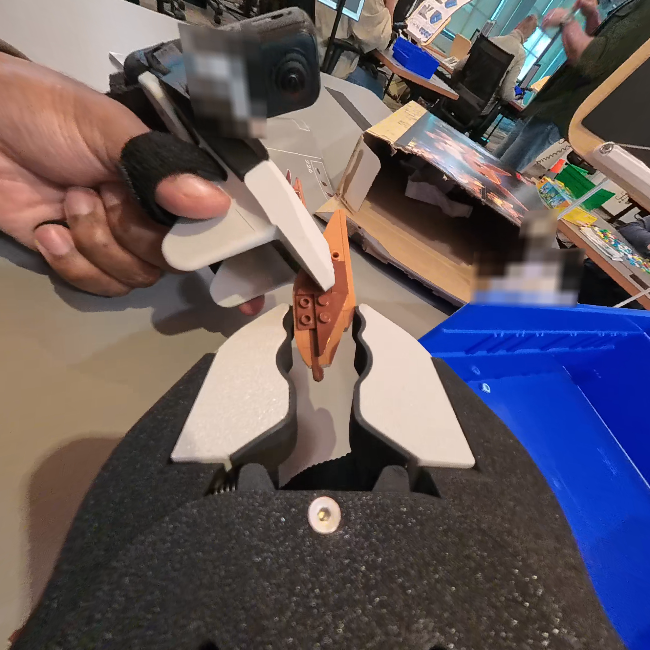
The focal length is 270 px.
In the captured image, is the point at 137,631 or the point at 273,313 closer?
the point at 137,631

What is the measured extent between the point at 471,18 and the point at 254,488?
289.21 inches

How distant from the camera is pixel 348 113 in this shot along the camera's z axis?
54.1cm

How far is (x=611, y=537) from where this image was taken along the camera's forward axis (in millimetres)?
214

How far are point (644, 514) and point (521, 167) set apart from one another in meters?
2.351

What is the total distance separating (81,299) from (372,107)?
72.0 centimetres

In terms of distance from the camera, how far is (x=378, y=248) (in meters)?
0.280

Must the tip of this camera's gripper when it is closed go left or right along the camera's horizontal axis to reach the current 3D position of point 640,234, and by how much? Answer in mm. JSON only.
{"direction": "right", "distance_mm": 1747}

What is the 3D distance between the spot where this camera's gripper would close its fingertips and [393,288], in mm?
164

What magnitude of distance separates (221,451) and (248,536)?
21 millimetres

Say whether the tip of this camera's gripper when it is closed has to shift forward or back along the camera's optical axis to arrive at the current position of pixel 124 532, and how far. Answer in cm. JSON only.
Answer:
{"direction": "back", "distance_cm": 9.4}

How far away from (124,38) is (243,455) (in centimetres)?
56.5

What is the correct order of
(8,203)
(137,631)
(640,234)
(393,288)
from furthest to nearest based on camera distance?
(640,234) → (393,288) → (8,203) → (137,631)

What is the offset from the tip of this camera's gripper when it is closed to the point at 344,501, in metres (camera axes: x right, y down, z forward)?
(0.004, 0.042, -0.092)

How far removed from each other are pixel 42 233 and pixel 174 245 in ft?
0.217

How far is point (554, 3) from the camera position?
171.31 inches

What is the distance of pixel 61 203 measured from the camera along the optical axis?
5.33 inches

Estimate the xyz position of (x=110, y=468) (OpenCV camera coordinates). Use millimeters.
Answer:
(-47, 31, 60)

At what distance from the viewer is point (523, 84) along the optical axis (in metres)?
3.928

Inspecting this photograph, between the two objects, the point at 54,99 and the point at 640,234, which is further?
the point at 640,234

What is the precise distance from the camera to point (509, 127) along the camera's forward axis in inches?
177.11

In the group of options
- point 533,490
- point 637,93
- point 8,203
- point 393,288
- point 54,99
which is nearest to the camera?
point 533,490

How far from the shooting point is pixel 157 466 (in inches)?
2.38

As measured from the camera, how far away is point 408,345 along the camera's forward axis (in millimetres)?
100

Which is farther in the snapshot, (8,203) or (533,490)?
(8,203)

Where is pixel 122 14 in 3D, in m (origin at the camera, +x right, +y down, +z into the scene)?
(-0.298, -0.455, 0.400)

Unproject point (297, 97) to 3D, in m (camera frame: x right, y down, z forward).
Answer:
(-0.018, -0.149, 0.178)
